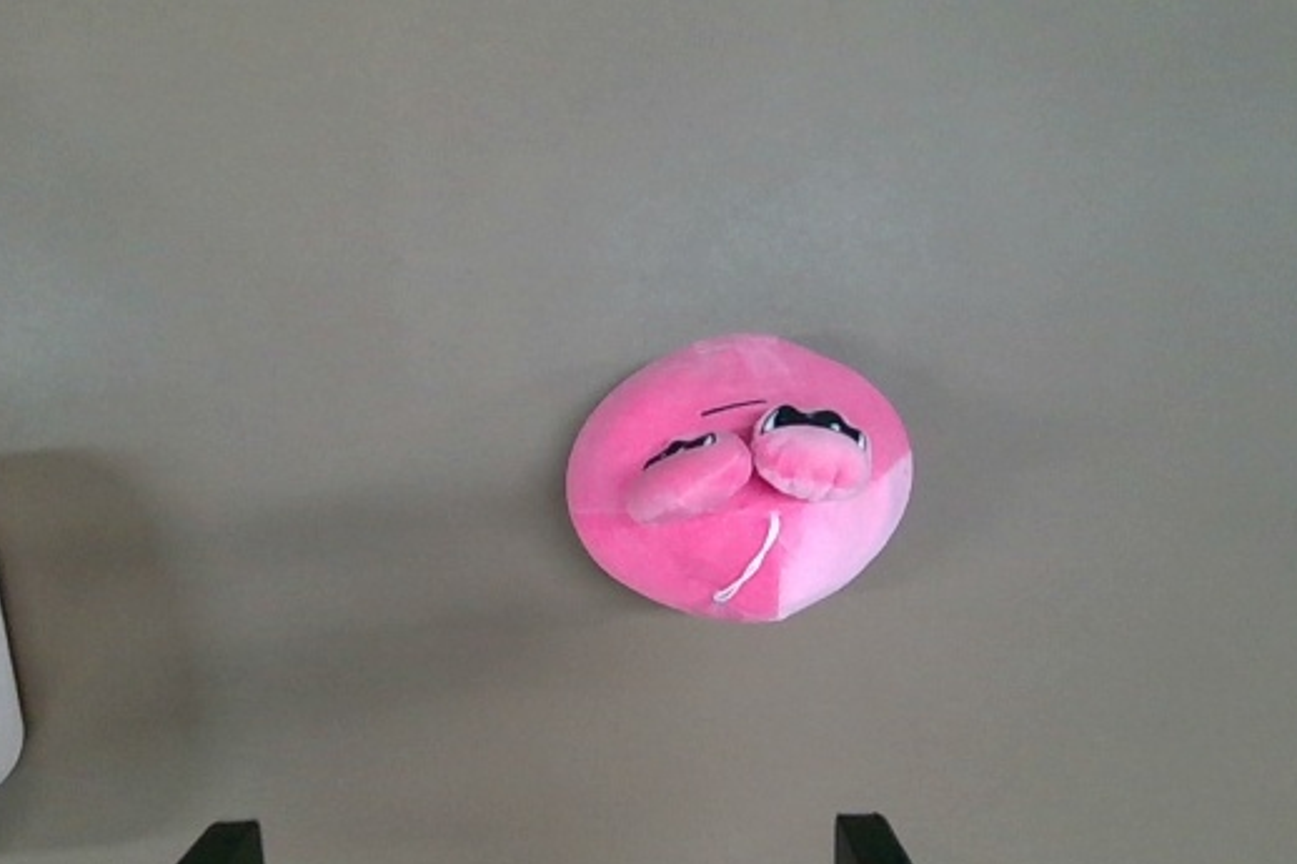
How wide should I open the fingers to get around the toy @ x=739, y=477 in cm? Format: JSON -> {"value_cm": 17.0}
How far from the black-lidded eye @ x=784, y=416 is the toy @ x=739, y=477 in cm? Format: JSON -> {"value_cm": 3.9}
